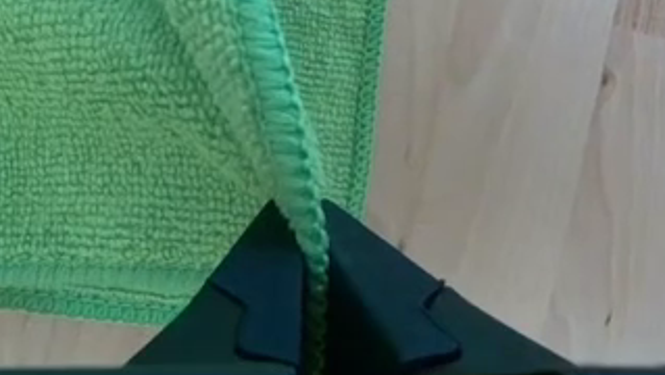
What's the distance to the spot at <251, 130> from the camera position in m? Digits only.
0.101
Would you say the spot at <522, 126> sits under 0.1 meters away from the camera? (yes/no)
no
Estimate how far from the lens the spot at <144, 148> is. Give it in m. Digits only.
0.146
Tell me the distance from the viewpoint to the spot at <88, 169>. Give it in m. Digits only.
0.145
